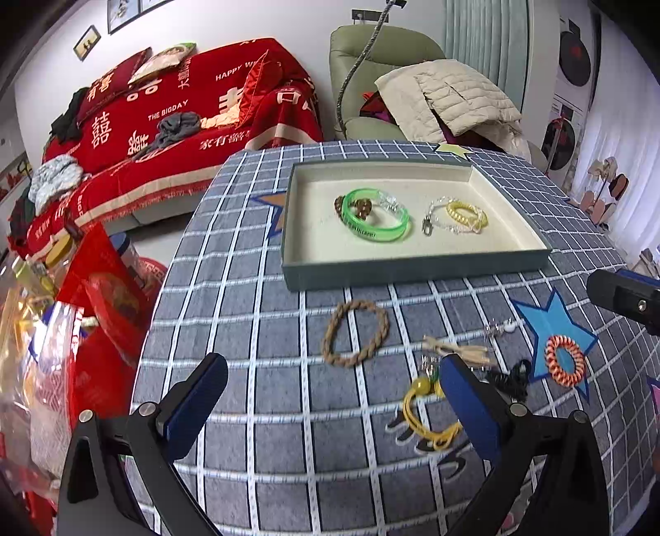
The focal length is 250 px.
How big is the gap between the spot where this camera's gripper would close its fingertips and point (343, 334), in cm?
6.6

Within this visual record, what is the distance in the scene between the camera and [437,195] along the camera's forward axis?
326 millimetres

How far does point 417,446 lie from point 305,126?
3.292ft

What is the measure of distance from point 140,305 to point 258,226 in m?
0.371

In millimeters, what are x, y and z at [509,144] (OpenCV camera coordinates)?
(629, -490, 645)

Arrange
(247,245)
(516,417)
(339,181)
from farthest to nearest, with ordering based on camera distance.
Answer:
(339,181) → (247,245) → (516,417)

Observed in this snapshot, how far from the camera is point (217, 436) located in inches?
5.54

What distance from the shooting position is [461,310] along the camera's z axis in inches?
8.02

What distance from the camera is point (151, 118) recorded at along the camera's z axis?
1.066 m

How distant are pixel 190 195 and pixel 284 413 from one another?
1.173m

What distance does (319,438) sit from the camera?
14.3 centimetres

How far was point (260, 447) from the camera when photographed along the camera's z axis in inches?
5.43

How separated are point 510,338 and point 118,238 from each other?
66.5 centimetres

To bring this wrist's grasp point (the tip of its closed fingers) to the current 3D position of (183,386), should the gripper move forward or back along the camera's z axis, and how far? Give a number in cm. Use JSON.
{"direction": "back", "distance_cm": 5.5}

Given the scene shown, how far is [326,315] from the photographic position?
0.207 m

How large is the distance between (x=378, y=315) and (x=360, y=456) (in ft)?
0.358

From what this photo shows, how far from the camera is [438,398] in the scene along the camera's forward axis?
0.156 meters

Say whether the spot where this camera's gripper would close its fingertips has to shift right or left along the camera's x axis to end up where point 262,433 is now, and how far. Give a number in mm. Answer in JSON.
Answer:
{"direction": "left", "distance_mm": 47}

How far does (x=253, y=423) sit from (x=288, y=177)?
0.347 metres

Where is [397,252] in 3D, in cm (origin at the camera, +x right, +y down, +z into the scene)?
(6.5, -3.0, 24.9)

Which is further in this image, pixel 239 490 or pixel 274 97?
pixel 274 97

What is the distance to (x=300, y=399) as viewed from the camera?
0.161 metres

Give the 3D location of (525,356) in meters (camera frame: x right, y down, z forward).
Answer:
(0.166, 0.065, 0.167)

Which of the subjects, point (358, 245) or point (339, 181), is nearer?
point (358, 245)

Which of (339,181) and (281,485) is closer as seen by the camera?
(281,485)

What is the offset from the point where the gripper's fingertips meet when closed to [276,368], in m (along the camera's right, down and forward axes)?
(-0.041, 0.029, 0.047)

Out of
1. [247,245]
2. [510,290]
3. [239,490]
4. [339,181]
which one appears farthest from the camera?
[339,181]
